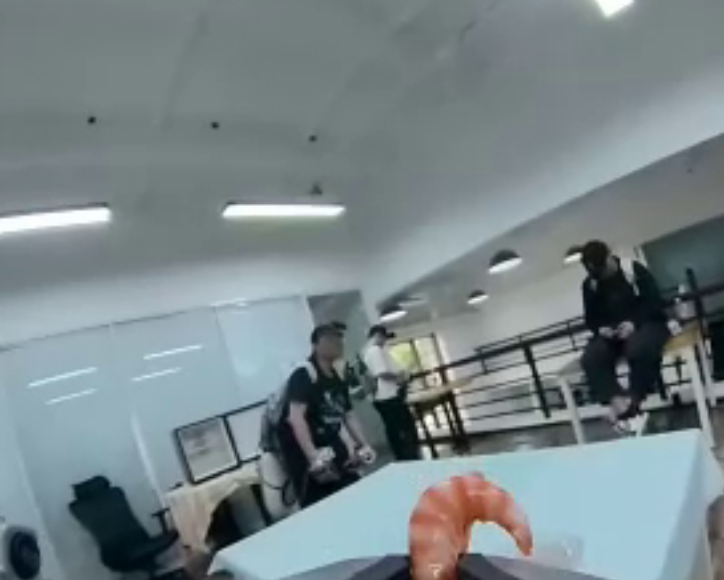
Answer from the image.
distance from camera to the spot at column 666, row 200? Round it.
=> That's 396 cm.
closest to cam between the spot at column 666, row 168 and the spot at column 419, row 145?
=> The nearer one is the spot at column 666, row 168.
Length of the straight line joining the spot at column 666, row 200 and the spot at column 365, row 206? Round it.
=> I'd say 371 cm.
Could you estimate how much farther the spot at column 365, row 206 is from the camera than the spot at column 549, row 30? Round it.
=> I'd say 203 cm.
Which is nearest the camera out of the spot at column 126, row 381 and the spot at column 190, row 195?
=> the spot at column 126, row 381
